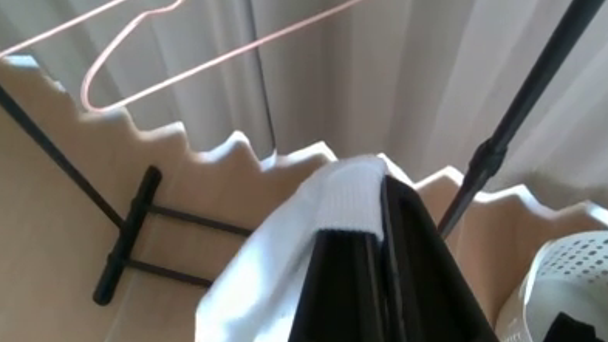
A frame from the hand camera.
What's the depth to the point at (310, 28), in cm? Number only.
104.8
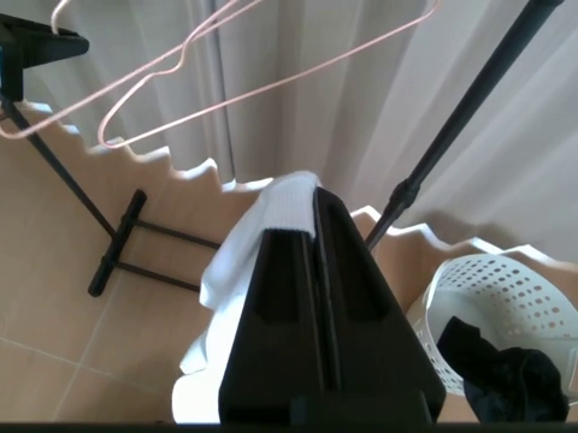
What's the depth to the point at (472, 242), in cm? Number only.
141.7
